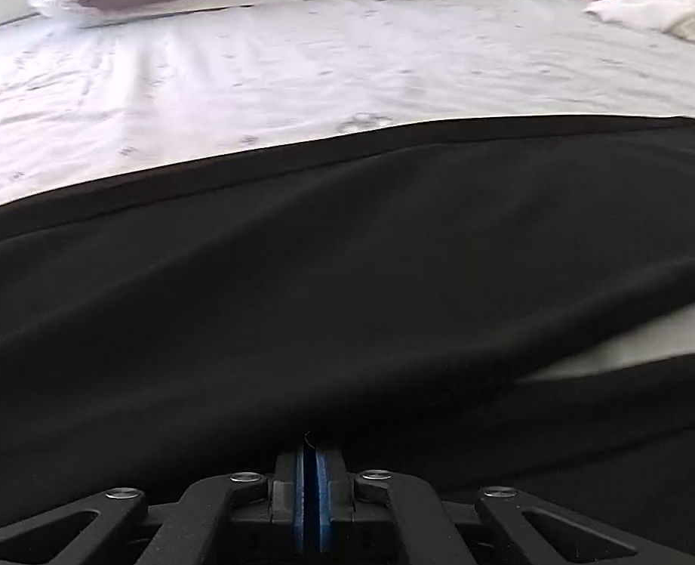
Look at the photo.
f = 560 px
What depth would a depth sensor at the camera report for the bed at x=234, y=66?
57.5 cm

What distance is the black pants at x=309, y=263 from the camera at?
24.7 cm

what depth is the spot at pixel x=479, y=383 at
18.4 cm

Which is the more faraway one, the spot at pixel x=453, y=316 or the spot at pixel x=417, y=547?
the spot at pixel x=453, y=316

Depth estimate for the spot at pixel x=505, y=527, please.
8.1 cm

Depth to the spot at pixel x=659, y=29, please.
89.8 cm

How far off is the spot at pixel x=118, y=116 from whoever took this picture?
43.6 cm

